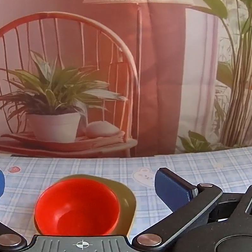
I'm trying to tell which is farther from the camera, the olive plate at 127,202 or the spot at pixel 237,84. spot at pixel 237,84
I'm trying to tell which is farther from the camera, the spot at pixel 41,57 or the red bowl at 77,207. spot at pixel 41,57
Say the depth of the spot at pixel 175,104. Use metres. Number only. 0.619
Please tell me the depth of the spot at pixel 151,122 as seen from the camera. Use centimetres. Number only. 64.6
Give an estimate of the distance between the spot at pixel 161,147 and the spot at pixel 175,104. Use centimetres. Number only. 13.8
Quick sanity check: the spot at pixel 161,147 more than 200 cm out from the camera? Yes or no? no
